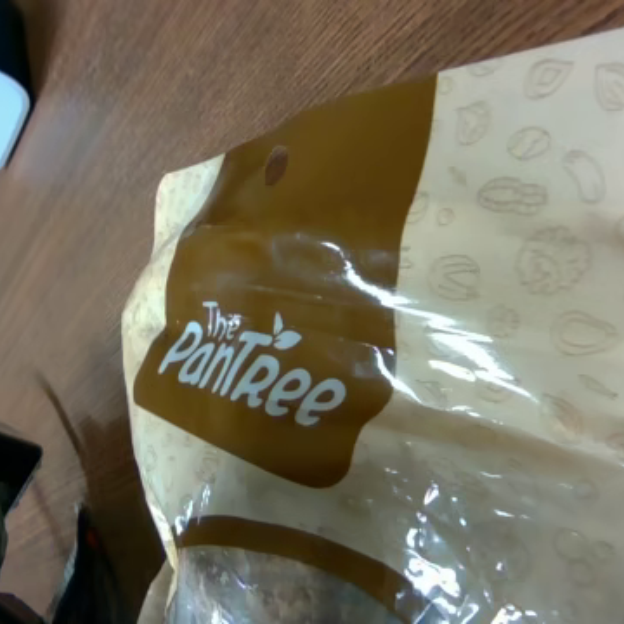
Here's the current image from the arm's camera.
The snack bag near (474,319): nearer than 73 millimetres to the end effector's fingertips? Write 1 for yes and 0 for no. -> 1
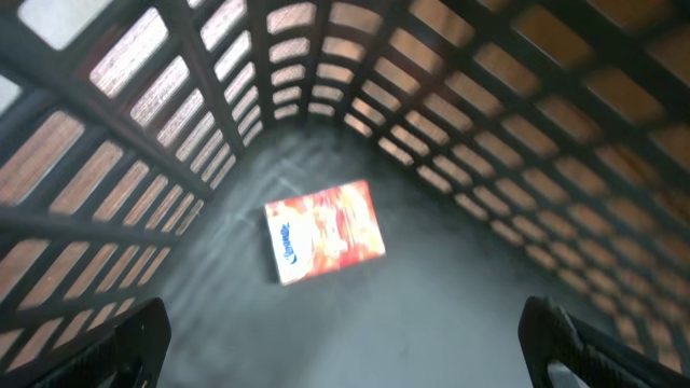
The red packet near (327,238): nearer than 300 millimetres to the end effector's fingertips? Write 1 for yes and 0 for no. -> 1
